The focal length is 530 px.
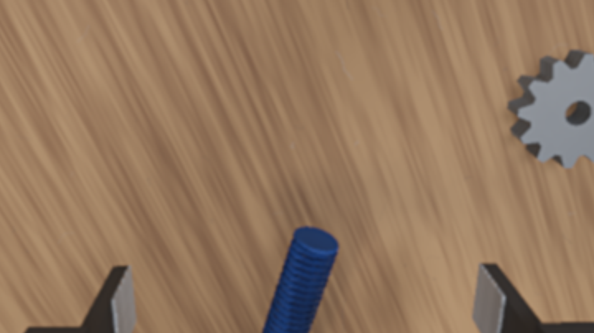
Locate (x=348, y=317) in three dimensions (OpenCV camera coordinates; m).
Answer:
(0.024, 0.069, 0.248)

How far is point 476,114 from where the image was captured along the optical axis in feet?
0.698

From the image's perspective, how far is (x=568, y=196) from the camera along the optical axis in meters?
0.226

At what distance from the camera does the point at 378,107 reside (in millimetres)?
212

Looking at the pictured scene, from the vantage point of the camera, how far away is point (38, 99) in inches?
8.27

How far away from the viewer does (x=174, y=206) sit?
228 millimetres

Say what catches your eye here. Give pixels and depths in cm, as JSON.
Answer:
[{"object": "gear", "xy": [588, 114], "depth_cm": 20.3}]

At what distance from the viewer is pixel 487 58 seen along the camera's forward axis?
0.671 feet

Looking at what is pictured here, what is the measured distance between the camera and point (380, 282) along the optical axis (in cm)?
24.1

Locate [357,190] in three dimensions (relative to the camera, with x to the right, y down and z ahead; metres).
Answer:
(0.025, 0.010, 0.225)

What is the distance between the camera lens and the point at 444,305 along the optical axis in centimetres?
24.6
